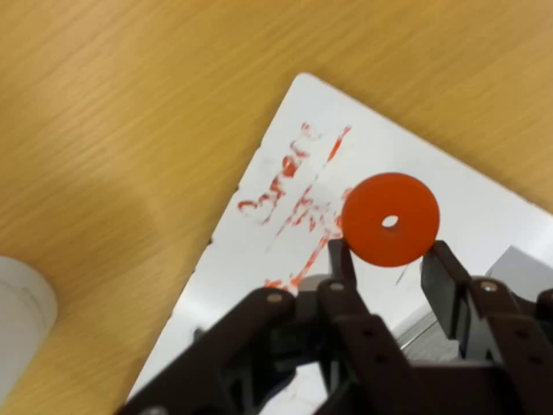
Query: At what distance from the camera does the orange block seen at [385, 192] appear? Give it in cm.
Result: About 15.7 cm.
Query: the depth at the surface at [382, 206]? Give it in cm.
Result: Looks like 15.7 cm.
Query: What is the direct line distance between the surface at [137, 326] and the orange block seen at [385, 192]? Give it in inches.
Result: They're about 7.4 in apart.
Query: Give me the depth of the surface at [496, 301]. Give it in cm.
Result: 11.4 cm from the camera.
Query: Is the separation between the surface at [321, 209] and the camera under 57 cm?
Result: Yes
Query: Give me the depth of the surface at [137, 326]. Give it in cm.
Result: Approximately 27.1 cm.
